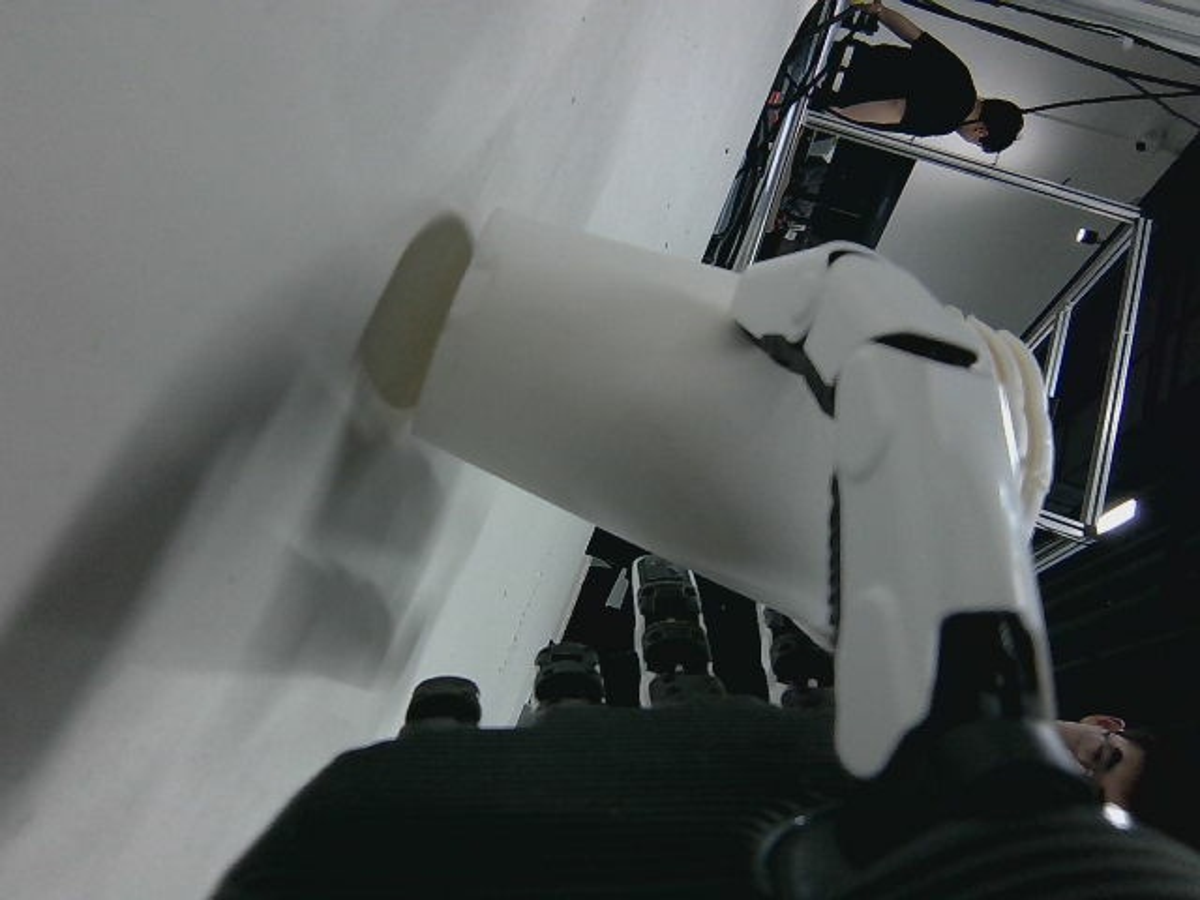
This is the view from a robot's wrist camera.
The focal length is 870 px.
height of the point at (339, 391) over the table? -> It's 0.0 centimetres up.
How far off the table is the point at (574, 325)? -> It's 3.7 centimetres up.
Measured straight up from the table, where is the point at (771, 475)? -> Its height is 7.9 centimetres.
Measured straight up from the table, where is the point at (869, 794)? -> It's 9.4 centimetres up.
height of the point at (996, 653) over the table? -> Its height is 10.0 centimetres.
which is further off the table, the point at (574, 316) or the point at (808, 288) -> The point at (808, 288) is higher.
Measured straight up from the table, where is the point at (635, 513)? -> It's 5.8 centimetres up.
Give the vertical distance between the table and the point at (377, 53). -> Its height is 0.0 centimetres.
